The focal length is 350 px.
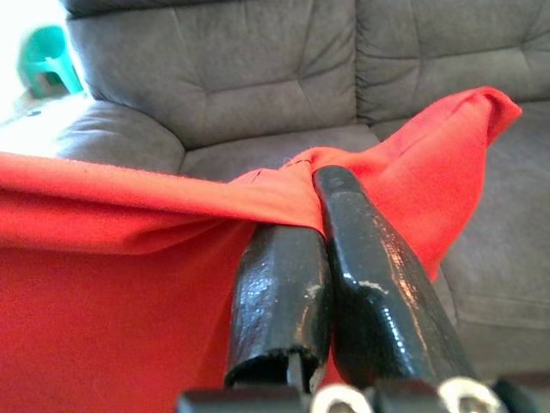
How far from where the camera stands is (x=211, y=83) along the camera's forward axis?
808mm

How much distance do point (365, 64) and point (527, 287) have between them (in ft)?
1.891

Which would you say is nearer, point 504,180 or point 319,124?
point 504,180

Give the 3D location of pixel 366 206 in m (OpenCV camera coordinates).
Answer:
(0.019, 0.001, 0.070)

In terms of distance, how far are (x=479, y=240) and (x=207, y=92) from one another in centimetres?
63.4

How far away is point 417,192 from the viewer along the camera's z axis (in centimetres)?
10.2

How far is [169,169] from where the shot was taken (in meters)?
0.759

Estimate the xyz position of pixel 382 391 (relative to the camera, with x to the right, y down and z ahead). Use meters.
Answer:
(0.016, 0.028, 0.051)

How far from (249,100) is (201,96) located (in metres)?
0.113

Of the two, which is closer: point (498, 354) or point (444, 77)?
point (498, 354)

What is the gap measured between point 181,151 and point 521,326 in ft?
2.416

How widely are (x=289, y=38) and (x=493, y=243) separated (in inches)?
23.17

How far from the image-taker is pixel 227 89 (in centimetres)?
81.3

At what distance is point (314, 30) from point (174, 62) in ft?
1.066

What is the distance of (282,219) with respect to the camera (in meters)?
0.065

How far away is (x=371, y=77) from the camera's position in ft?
2.737

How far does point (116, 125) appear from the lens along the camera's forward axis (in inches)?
29.96

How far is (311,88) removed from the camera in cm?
82.6

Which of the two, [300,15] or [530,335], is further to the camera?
[300,15]

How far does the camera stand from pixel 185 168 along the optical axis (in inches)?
31.28

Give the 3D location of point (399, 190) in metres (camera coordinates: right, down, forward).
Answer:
(0.037, -0.003, 0.102)
